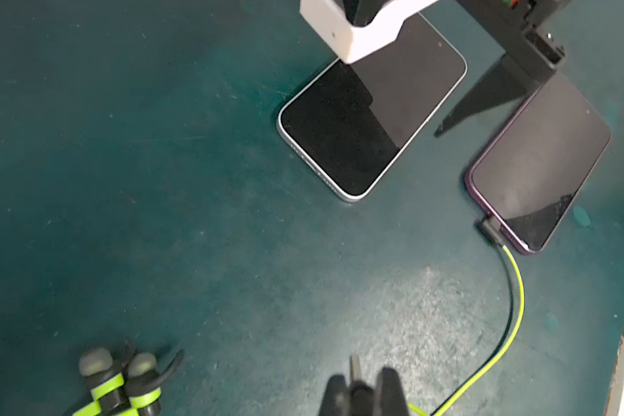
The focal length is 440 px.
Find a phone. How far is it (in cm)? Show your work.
Pixel: (529, 173)
Endpoints: (501, 129), (577, 192)
Span in pixels = √((577 - 501)² + (192 - 129)²) = 99 px
Actual span ≈ 7.4 cm
Depth = focal length × actual span / span in pixels = 440 × 7.4 / 99 = 32.9 cm
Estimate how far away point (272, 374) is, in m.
0.22
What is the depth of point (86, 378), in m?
0.19
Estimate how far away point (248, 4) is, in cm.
29.2
